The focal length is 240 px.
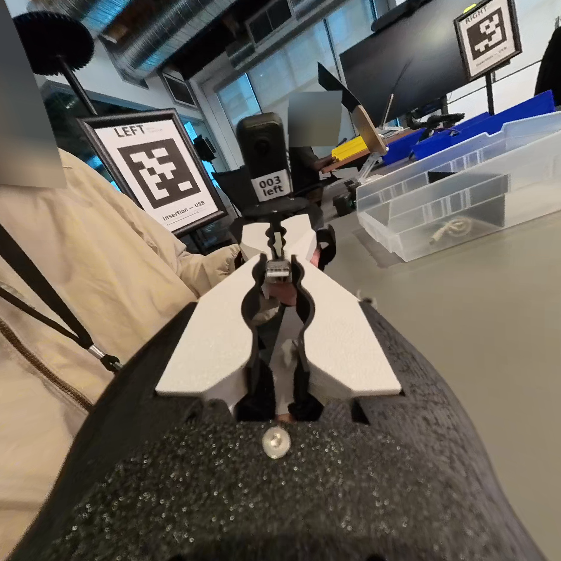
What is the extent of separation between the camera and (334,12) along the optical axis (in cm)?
382.8

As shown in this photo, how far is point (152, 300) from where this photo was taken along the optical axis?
1.064ft

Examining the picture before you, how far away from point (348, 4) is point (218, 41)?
7.071 ft

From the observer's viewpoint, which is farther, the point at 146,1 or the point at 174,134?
the point at 146,1

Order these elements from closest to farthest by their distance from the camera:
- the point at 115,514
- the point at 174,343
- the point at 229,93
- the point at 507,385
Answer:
the point at 115,514, the point at 174,343, the point at 507,385, the point at 229,93

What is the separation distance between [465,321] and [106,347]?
1.258 feet

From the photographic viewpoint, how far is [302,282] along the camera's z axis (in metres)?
0.11

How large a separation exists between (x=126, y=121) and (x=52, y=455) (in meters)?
0.67

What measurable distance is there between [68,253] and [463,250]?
0.50 meters

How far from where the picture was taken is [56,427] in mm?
206

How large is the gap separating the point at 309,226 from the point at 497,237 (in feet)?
0.97

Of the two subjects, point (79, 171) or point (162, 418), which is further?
point (79, 171)

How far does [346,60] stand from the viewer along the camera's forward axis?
2.96m

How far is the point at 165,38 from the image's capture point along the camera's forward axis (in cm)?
271.9

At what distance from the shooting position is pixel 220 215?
2.409ft

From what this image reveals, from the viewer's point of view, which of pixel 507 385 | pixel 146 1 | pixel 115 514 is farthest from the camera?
pixel 146 1

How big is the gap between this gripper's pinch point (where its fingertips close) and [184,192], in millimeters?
617

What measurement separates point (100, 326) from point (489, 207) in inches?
20.08

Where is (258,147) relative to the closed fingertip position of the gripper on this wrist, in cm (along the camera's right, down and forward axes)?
(-2.0, -11.3, 7.5)

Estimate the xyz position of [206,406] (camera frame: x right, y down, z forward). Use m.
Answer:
(-0.019, 0.032, 0.060)

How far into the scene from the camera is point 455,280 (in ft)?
0.92

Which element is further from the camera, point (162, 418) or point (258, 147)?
point (258, 147)

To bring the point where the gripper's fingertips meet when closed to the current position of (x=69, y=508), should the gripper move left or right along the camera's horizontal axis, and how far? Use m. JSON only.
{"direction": "left", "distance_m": 0.039}

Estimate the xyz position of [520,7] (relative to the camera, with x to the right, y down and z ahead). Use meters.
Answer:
(3.392, -3.859, 3.330)

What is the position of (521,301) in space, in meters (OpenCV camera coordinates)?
(0.224, 0.020, 0.218)

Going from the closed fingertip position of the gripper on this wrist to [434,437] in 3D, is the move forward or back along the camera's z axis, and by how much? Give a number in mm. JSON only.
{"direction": "back", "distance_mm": 98}

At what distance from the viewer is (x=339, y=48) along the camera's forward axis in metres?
4.01
